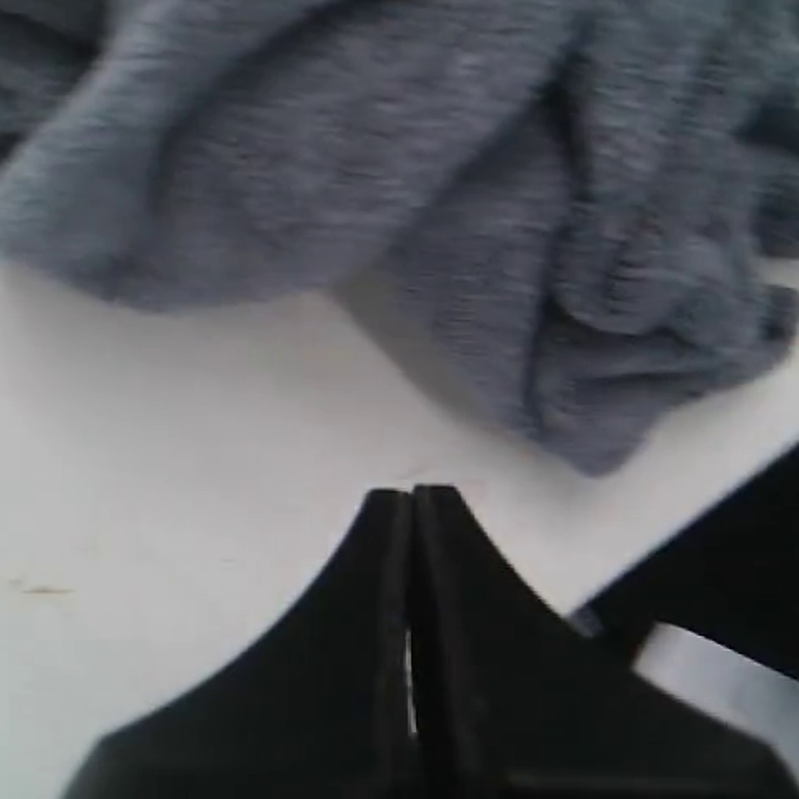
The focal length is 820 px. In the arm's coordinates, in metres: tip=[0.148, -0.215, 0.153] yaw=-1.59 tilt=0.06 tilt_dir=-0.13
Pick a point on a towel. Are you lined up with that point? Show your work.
Towel: at (568, 178)
Spot straight below the gripper: (406, 311)
Gap right in the picture ≈ 0.036 m
Gap up in the picture ≈ 0.051 m
Picture right, in the arm's axes = (cos(yaw), sin(yaw)) = (cos(-1.59), sin(-1.59)) = (-0.019, -1.000)
Picture up, in the arm's axes = (-sin(yaw), cos(yaw)) = (1.000, -0.019)
Move = gap right × picture right + gap up × picture up = 0.036 × (-0.019, -1.000) + 0.051 × (1.000, -0.019) = (0.050, -0.037) m
Goal = tip + move = (0.148, -0.215) + (0.050, -0.037) = (0.198, -0.252) m
Distance to move = √(0.050² + (-0.037)²) = 0.062 m
Lined up (within 0.02 m)? 0.062 ≥ 0.02, so no
